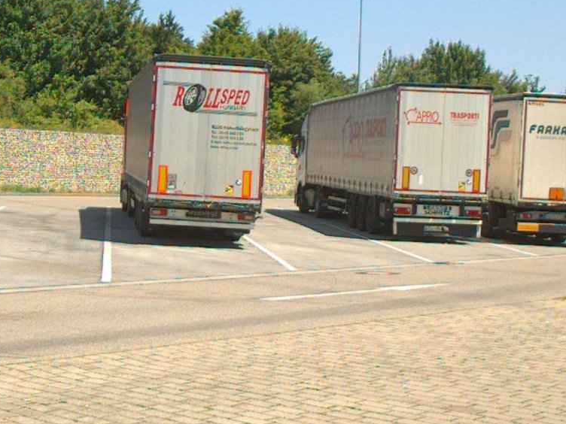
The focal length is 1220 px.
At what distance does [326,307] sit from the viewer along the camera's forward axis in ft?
49.0

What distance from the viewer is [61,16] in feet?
193

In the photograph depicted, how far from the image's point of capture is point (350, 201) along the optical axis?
127ft

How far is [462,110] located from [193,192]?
9.30 meters

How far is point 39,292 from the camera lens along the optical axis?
54.9 feet

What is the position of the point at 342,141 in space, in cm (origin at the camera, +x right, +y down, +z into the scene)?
(188, -218, 3980)

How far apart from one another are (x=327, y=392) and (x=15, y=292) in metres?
9.25

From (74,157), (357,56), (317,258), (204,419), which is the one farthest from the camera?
(357,56)

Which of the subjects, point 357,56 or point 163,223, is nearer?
point 163,223

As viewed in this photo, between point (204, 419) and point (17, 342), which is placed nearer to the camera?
point (204, 419)

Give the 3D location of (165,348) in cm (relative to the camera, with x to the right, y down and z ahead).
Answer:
(-95, 106, 993)

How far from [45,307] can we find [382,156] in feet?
66.5

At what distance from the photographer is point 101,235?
93.5 ft

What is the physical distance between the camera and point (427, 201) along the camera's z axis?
3277 centimetres

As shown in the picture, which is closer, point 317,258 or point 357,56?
point 317,258

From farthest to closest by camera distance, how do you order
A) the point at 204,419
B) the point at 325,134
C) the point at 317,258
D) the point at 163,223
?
the point at 325,134, the point at 163,223, the point at 317,258, the point at 204,419

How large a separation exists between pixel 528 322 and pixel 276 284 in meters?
6.48

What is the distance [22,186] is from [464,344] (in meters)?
41.2

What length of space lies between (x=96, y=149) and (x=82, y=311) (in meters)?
41.7

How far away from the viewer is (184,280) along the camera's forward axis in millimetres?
19546

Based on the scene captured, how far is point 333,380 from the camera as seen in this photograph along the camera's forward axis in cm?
899

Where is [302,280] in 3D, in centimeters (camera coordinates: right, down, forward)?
(31, 105, 1967)

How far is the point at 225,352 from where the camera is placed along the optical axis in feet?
32.4
